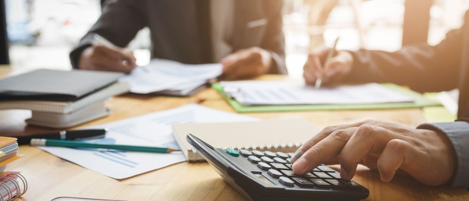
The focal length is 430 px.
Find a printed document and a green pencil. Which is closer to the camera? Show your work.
Printed document: pixel (142, 137), depth ≈ 53.8 cm
Green pencil: pixel (97, 145), depth ≈ 48.6 cm
Comparison: 48.6 < 53.8
Closer: green pencil
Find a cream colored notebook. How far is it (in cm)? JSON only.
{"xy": [245, 136], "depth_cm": 50.6}
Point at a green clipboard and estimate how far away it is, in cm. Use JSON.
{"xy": [332, 107], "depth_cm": 71.7}
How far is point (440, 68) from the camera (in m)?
0.924
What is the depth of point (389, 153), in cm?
40.0
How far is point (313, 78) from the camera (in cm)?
88.4
